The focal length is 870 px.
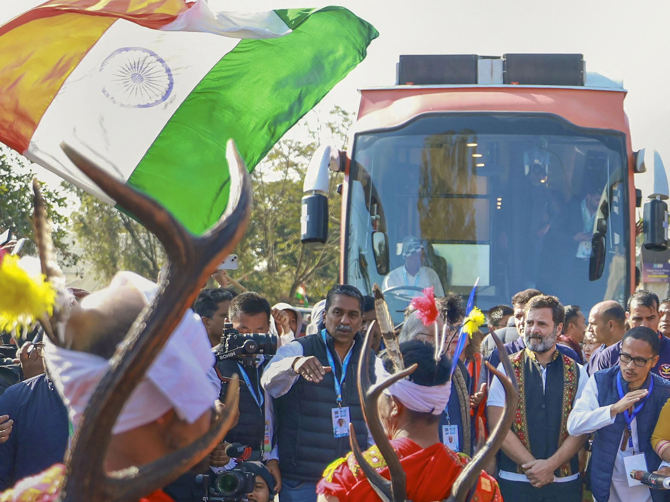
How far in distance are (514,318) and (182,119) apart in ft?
10.1

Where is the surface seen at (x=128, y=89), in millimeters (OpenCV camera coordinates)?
(-1613, -1259, 6704)

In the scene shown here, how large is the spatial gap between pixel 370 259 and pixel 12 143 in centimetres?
328

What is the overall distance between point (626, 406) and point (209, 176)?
3596 millimetres

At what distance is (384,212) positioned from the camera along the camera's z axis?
787 cm

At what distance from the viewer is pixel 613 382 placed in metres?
5.10

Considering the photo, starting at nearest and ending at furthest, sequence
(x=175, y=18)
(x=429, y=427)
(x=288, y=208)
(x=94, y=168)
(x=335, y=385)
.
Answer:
1. (x=94, y=168)
2. (x=429, y=427)
3. (x=335, y=385)
4. (x=175, y=18)
5. (x=288, y=208)

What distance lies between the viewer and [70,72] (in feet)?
21.4

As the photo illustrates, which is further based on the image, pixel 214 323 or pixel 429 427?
pixel 214 323

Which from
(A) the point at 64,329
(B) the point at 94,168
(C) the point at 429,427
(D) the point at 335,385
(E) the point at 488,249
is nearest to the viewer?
(B) the point at 94,168

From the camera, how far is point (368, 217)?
792 centimetres

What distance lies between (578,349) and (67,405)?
5.17 metres

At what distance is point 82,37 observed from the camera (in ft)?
21.6

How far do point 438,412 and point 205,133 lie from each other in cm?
465

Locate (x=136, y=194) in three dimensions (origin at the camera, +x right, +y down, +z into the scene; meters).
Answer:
(-0.30, -0.08, 1.29)

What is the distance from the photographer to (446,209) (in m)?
7.76

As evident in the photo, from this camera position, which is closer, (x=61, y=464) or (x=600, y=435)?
(x=61, y=464)

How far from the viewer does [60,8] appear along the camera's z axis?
6.27 meters

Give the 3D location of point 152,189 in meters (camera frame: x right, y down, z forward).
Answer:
(-1.44, -0.49, 6.78)

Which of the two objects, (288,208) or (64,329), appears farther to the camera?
(288,208)

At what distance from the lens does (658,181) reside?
7545 millimetres

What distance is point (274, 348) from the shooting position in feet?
14.8

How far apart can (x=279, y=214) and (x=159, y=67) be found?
62.6 feet
